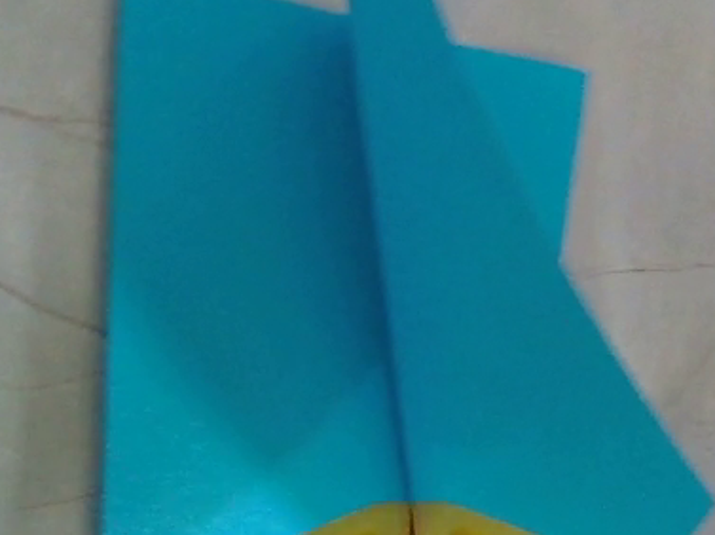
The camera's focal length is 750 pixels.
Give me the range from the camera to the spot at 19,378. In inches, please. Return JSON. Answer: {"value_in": 3.7}
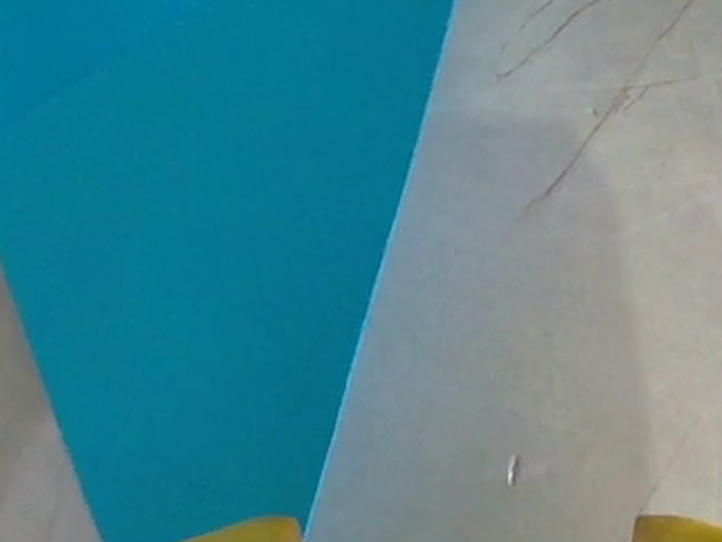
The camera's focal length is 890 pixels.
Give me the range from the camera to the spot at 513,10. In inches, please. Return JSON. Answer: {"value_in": 5.5}
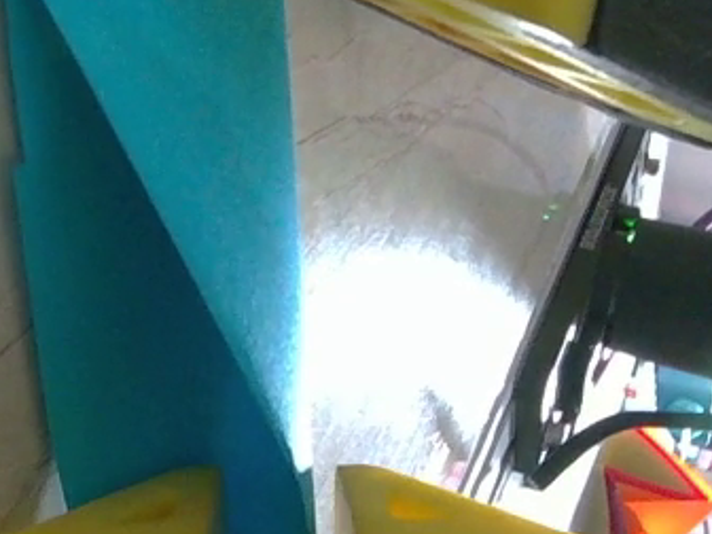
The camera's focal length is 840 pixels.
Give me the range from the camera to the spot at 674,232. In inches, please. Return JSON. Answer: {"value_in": 14.3}
